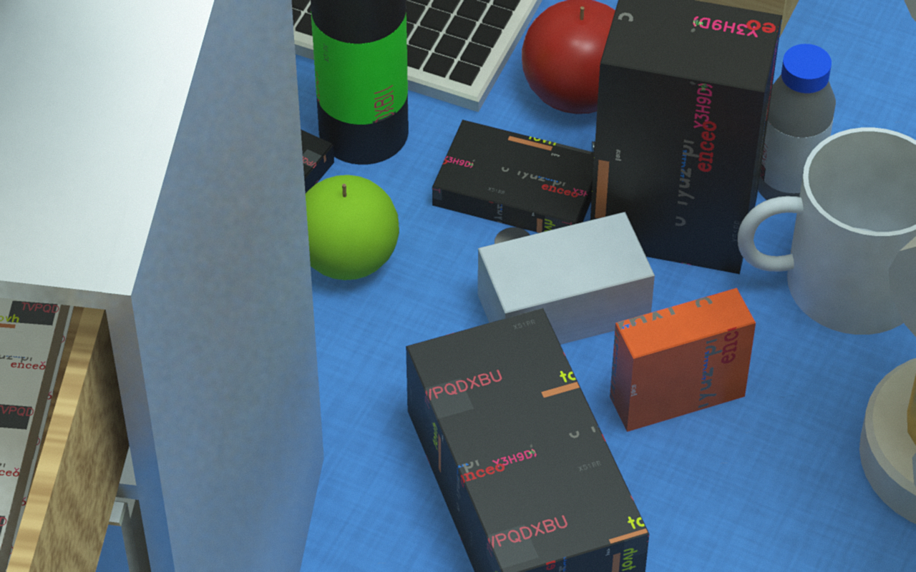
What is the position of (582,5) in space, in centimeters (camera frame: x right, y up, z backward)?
(8.2, 18.5, -170.2)

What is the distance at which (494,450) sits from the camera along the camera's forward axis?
1484 mm

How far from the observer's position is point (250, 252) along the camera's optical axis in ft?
3.999

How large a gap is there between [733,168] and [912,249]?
0.683 feet

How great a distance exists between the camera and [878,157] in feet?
5.295

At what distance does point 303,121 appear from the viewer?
173.1 cm

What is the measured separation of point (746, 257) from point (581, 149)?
14.4cm

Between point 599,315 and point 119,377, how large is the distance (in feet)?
2.075

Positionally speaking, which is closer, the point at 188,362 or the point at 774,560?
the point at 188,362

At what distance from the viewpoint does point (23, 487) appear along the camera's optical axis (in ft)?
3.479

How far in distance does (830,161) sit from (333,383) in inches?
13.29

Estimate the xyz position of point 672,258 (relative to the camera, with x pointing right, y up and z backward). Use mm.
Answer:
(137, 18, -1653)

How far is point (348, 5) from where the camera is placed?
1595 mm

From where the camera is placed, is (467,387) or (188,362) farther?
(467,387)

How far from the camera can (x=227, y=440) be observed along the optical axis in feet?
3.982

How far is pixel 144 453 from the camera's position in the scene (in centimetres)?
105.0

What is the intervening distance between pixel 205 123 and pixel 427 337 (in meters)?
0.561

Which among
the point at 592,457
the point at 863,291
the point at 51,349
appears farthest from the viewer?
the point at 863,291

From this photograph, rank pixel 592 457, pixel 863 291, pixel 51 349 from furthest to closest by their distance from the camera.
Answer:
pixel 863 291 > pixel 592 457 > pixel 51 349

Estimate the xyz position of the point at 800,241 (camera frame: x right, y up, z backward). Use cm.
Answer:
(21.1, 2.8, -159.7)

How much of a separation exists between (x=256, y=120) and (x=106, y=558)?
223mm

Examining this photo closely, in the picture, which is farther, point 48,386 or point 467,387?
point 467,387

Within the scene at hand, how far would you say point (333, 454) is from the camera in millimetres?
1564
